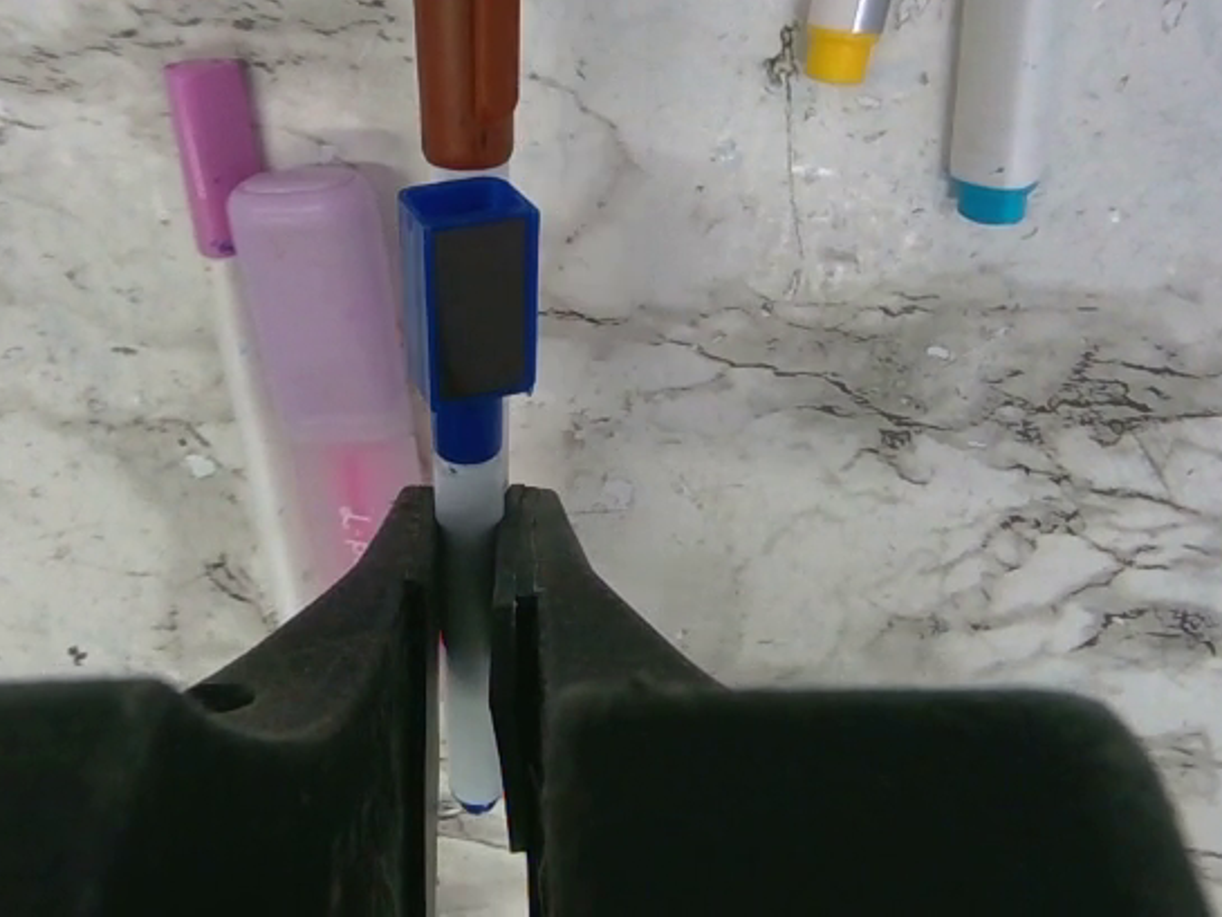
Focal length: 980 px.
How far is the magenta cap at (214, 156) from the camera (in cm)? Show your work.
Real size ~ 1.3 cm
Endpoints: (182, 163), (260, 148)
Apparent size = sqrt((260 - 182)**2 + (163 - 148)**2) = 79 px
Distance from the camera = focal length * real size / apparent size = 980 * 1.3 / 79 = 16.1 cm
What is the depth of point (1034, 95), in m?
0.136
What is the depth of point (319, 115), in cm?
15.9
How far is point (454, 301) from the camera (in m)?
0.108
